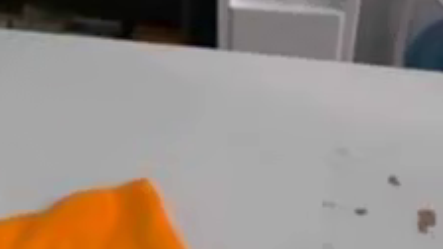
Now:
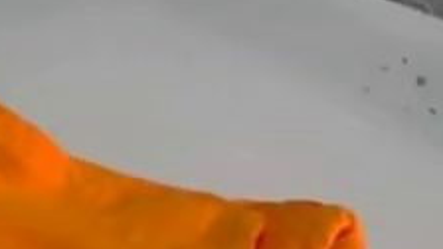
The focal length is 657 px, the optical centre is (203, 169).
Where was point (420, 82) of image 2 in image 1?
[426, 223]
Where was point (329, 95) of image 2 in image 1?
out of view
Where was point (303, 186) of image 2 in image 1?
out of view
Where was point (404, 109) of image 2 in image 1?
out of view
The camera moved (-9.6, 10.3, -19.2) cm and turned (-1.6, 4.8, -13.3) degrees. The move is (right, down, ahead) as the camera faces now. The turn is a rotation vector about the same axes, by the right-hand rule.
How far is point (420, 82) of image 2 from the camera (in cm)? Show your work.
Match in image 1: (426, 223)
Lens distortion: small
Without the rotation = (426, 223) rotated by (1.6, -4.8, 13.3) degrees = (350, 246)
Shift in y = 246 - 82 = 164 px
Pixels from centre = 246 - 169 = 77 px
Depth = (focal length * move down - pixels from centre * move ahead) / shift = (657 * 10.3 - 77 * (-19.2)) / 164 = (6767.1 - (-1478.4)) / 164 = 8245.5 / 164 = 50.3 cm
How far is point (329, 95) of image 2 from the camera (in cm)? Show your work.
Match in image 1: out of view, so can't triangulate
Estimated depth ~ 44.9 cm
